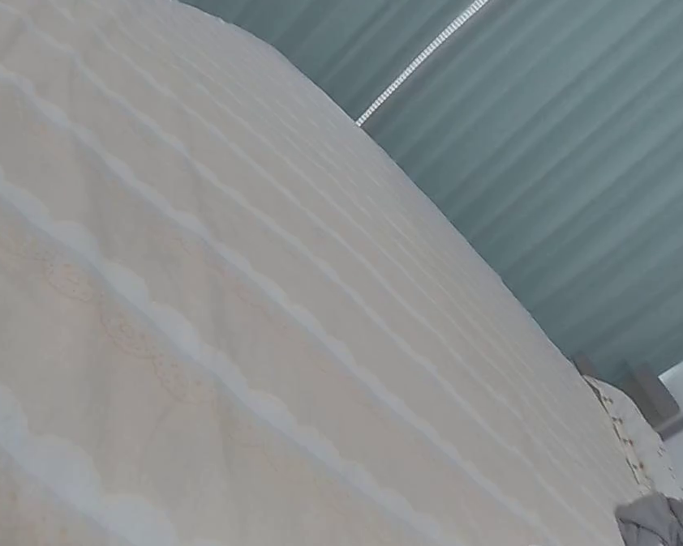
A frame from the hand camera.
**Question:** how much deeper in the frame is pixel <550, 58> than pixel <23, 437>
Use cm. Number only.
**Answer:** 121.2

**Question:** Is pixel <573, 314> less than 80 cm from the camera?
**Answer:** nope

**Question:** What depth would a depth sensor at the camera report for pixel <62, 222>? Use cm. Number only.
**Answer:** 16.1

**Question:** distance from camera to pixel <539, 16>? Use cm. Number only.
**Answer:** 126.2

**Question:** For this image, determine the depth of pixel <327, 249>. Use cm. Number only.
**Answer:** 35.3

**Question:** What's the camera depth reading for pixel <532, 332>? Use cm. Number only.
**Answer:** 106.1

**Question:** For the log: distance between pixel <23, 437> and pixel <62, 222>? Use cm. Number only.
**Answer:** 9.9

